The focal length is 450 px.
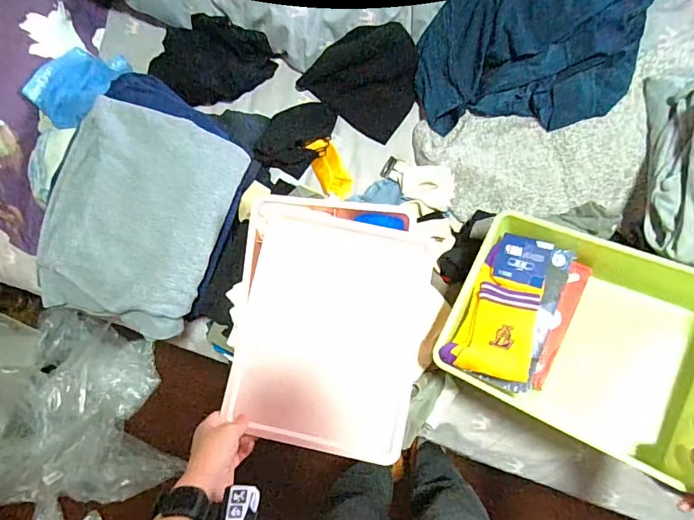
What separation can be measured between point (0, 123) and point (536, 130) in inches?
37.17

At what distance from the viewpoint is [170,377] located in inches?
53.62

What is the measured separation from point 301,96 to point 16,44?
20.30 inches

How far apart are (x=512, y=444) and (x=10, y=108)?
3.503 feet

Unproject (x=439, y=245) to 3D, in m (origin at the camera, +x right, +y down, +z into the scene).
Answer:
(0.145, -0.023, 0.709)

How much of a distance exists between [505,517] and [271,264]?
105.8 centimetres

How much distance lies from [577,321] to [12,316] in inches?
54.96

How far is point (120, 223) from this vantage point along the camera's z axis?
2.146 feet

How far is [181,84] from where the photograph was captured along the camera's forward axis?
867 millimetres

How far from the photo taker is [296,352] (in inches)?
24.88

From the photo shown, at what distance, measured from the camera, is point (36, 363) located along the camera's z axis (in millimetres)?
1233

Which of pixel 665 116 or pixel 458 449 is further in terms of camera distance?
pixel 458 449

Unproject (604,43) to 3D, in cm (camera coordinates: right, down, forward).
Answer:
(39.3, -33.0, 68.7)

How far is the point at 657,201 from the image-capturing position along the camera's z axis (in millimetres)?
613

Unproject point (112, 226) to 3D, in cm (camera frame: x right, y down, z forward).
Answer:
(-34.2, -4.9, 65.7)

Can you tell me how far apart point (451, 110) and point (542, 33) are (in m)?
0.173

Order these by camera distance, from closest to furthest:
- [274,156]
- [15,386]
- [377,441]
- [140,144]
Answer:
[377,441], [140,144], [274,156], [15,386]

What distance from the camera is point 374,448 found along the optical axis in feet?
1.952

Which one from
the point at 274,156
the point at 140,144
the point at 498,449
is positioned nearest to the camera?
the point at 140,144

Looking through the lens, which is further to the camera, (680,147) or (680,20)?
(680,20)

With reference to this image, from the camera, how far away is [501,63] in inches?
28.79

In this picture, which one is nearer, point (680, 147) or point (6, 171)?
point (680, 147)

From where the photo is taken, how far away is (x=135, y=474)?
4.211ft
